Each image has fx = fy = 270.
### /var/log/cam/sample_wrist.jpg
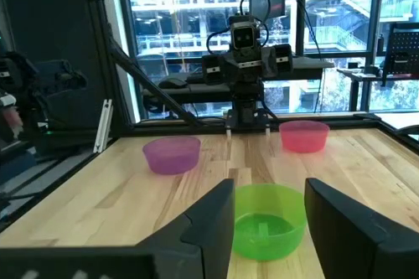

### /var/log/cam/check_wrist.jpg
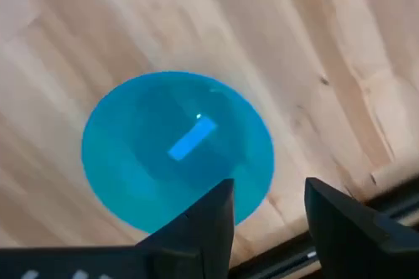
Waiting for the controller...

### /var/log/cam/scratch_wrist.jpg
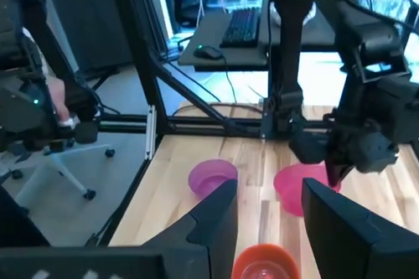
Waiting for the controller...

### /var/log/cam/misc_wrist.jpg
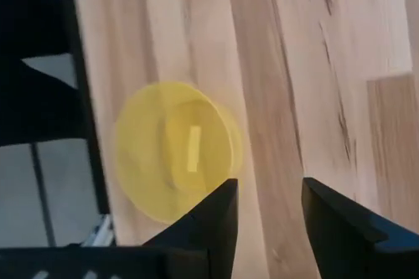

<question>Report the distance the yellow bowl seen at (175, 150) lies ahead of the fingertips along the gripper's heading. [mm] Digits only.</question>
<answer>158</answer>
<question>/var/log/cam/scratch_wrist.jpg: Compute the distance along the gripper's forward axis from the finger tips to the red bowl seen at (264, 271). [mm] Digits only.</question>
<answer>284</answer>
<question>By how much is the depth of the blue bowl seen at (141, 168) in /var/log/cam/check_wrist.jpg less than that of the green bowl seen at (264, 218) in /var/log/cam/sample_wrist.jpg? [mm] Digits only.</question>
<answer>174</answer>
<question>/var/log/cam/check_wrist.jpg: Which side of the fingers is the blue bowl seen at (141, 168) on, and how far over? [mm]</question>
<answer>left: 95</answer>
